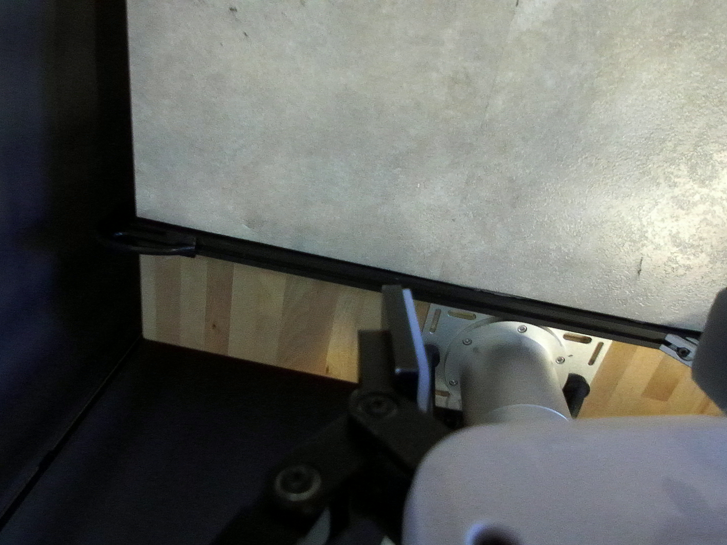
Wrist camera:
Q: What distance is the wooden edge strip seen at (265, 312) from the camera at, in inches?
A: 22.5 inches.
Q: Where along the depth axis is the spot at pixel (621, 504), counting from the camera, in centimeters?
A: 6.9 centimeters.
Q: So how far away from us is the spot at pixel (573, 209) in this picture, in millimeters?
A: 478 millimeters.
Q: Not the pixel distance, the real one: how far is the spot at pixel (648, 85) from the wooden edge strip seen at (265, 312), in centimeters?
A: 40.6 centimeters.
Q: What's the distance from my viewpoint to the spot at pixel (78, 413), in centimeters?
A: 82.8 centimeters.
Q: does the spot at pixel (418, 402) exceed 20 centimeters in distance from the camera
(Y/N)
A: N.
